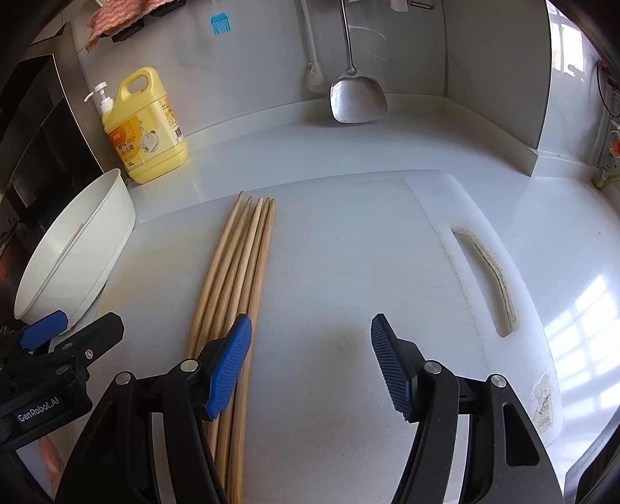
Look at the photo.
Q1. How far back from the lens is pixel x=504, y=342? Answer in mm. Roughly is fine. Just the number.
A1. 107

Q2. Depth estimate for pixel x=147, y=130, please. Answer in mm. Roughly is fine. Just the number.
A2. 294

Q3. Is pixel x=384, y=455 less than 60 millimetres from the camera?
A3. No.

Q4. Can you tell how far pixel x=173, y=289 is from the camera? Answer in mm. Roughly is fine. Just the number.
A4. 173

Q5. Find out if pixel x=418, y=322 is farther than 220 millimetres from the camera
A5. No.

